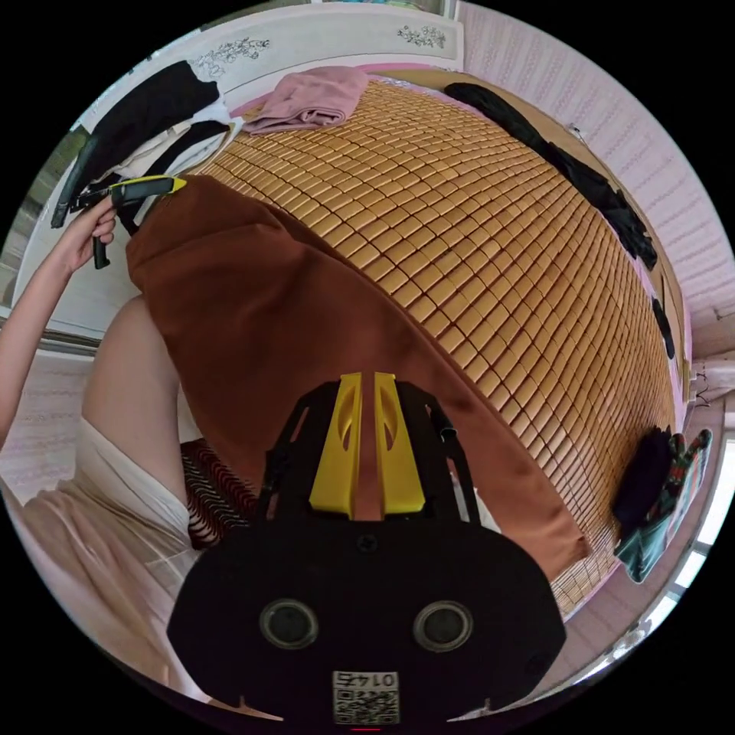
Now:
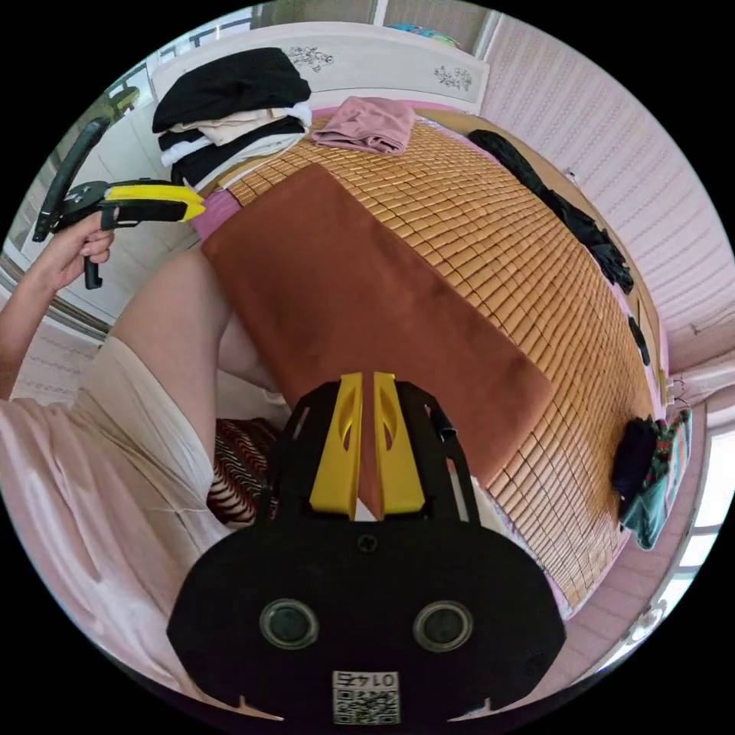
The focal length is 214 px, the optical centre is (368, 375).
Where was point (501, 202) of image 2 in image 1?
[480, 159]
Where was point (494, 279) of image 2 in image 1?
[461, 271]
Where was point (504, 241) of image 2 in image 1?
[481, 210]
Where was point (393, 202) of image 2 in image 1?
[320, 187]
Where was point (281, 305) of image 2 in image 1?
[190, 366]
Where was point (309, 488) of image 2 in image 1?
on the gripper
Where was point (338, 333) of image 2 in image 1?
[236, 396]
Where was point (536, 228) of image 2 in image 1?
[531, 189]
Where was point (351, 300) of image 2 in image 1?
[245, 354]
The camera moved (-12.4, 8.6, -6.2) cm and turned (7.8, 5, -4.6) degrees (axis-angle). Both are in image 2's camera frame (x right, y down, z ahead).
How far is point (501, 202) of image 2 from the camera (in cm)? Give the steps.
Match in image 1: (480, 159)
Lens distortion: too large to triangulate
Depth by eye ≈ 39.8 cm
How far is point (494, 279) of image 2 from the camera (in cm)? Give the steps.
Match in image 1: (461, 271)
Lens distortion: too large to triangulate
Depth by eye ≈ 33.8 cm
